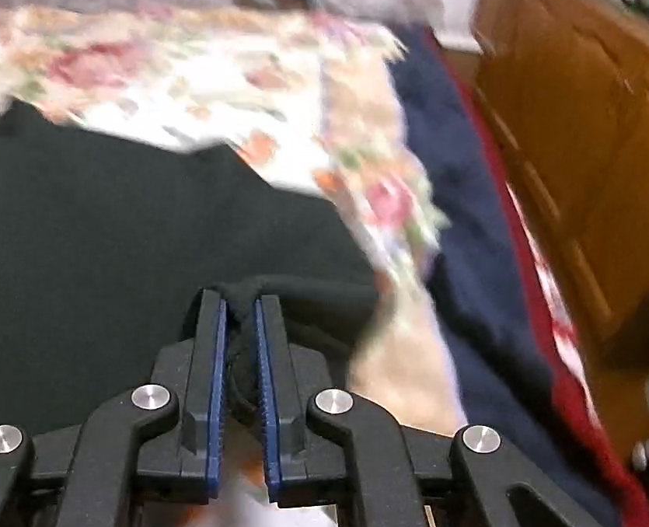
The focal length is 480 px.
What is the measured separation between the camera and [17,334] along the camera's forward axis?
19.0cm

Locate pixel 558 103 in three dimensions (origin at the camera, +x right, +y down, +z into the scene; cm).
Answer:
(76.1, -46.0, 133.0)

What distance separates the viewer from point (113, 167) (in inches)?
10.87

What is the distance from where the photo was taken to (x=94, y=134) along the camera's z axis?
296mm

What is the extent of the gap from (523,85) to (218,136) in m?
1.558

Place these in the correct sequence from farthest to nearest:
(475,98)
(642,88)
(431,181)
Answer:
(475,98) > (642,88) > (431,181)

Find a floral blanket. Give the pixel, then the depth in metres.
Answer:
(188, 78), 0.960 metres

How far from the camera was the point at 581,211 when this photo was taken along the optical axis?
1.249 metres

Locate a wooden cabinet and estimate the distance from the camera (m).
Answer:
[608,148], 1.092 m

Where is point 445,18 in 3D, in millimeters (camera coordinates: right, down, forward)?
(589, -1066, 1916)

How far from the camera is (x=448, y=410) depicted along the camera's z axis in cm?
49.6

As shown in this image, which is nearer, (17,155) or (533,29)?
(17,155)

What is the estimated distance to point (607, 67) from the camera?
104.5 centimetres

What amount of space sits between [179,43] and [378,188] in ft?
2.334

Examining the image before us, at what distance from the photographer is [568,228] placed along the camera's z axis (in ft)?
4.366

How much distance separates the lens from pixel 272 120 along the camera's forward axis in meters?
0.346

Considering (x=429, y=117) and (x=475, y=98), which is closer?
(x=429, y=117)

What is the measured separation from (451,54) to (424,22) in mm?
190

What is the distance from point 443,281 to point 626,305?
2.478ft
